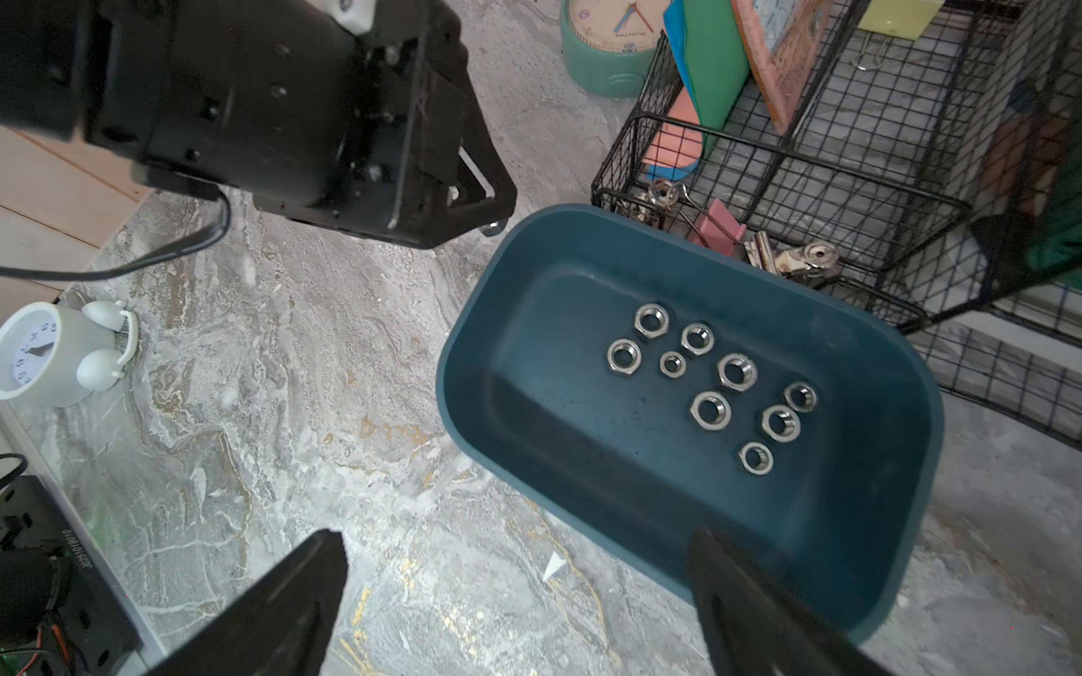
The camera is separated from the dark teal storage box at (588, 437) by 0.268 m.
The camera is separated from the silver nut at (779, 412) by 0.246 m.
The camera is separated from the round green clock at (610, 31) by 0.329 m.
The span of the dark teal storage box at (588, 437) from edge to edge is 0.167 m.
